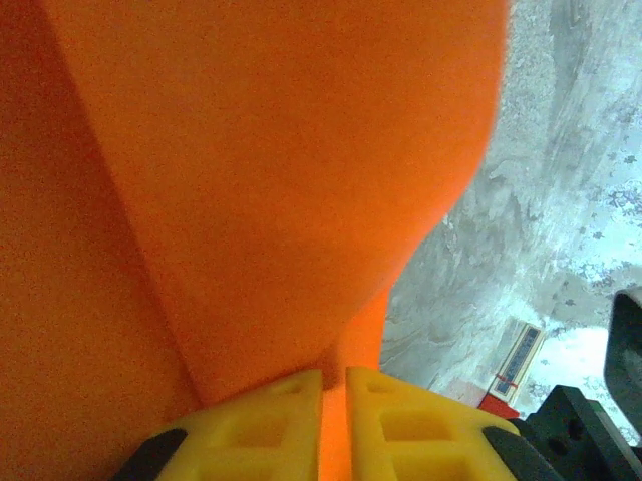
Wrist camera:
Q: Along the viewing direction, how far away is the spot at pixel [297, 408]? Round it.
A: Around 3 inches
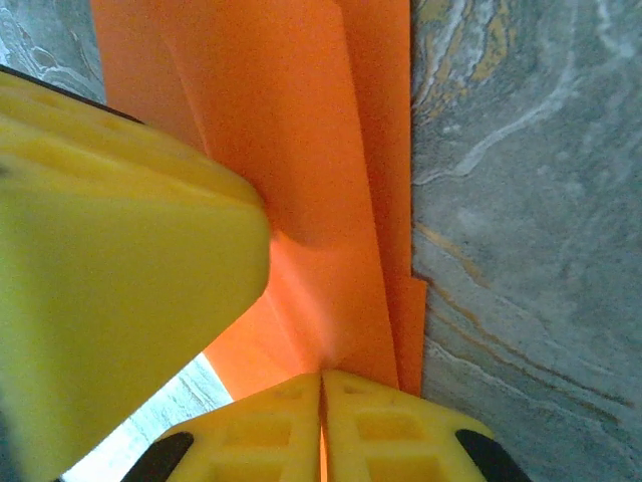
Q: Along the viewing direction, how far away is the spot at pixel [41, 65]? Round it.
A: Around 5 inches
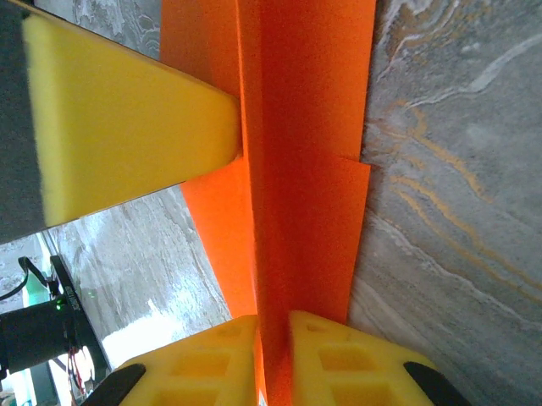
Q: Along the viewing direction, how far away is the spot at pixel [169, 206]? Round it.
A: Around 6 inches
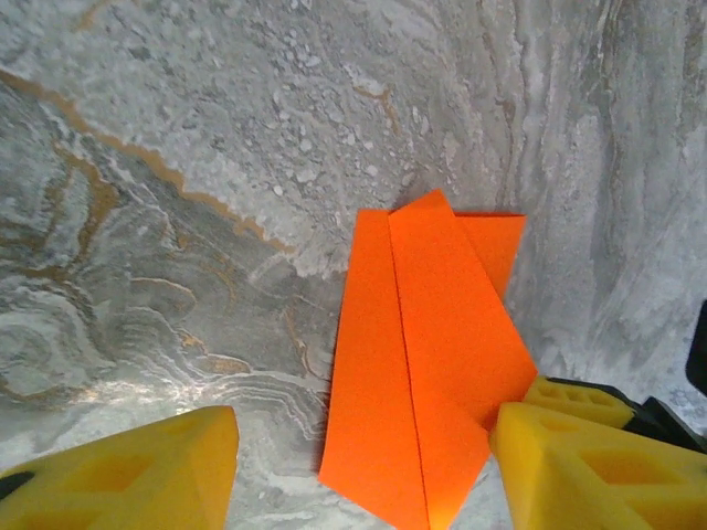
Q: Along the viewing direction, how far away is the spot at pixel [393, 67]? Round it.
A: Around 5 inches
